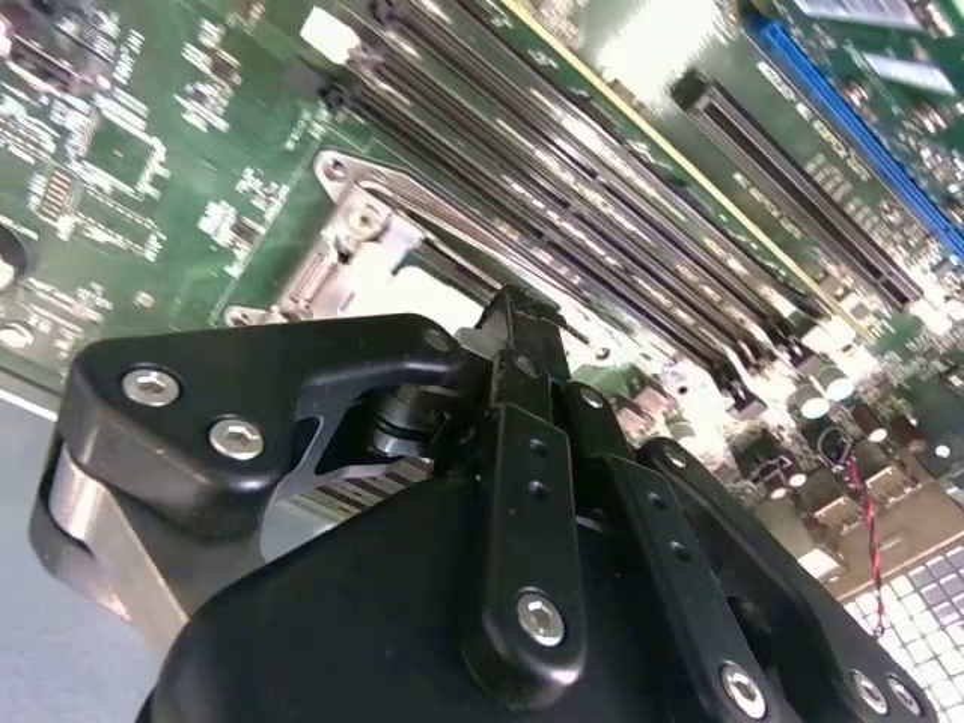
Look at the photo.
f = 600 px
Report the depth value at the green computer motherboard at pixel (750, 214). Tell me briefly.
Estimated at 158 mm.
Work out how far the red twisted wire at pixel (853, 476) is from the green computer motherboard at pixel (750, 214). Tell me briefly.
92 mm
